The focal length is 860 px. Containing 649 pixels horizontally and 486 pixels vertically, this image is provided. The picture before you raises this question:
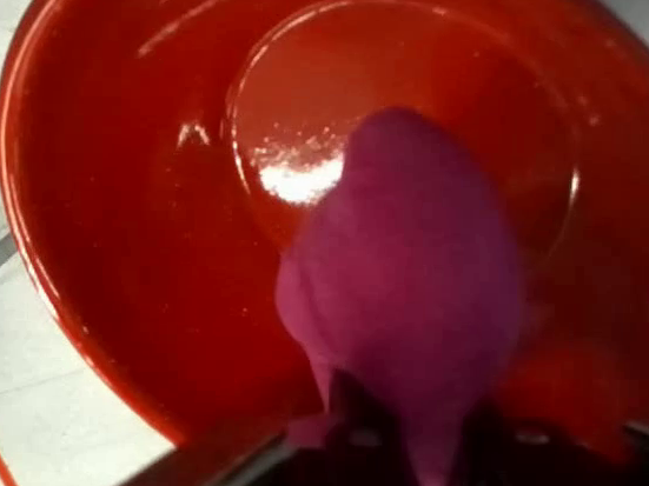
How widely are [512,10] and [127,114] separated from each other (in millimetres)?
107

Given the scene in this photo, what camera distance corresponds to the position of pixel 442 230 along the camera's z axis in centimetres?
14.3

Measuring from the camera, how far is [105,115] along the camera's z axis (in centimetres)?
20.6

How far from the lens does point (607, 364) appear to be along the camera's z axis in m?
0.189

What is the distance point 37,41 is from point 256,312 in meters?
0.103

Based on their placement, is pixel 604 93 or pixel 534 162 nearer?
pixel 604 93

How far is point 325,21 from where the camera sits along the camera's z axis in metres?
0.206

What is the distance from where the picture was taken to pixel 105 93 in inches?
7.92

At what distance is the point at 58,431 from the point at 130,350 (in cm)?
124.9

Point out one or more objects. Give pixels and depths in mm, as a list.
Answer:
- plushy [412,267]: 142 mm

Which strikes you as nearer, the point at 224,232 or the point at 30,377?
the point at 224,232

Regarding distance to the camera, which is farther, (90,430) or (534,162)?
(90,430)

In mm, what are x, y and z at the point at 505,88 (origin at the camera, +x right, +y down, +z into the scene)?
(39, -33, 195)

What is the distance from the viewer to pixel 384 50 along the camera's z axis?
8.03 inches

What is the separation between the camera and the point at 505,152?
0.204m

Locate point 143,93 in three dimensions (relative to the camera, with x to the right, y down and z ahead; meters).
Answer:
(-0.044, -0.036, 0.209)

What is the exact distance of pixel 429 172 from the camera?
0.149 meters

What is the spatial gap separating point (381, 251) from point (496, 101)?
0.070 meters
